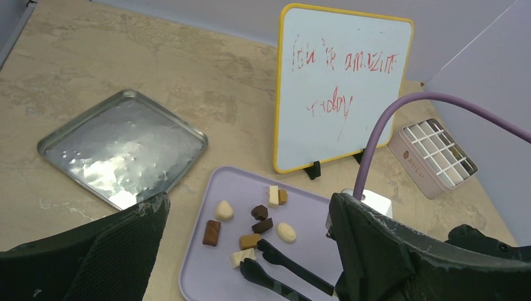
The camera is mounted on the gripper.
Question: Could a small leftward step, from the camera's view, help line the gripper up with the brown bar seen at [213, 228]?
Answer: Yes

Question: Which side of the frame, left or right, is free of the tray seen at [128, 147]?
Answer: Right

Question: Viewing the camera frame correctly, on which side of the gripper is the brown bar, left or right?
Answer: Left

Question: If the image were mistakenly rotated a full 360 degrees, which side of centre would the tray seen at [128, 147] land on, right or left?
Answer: Left

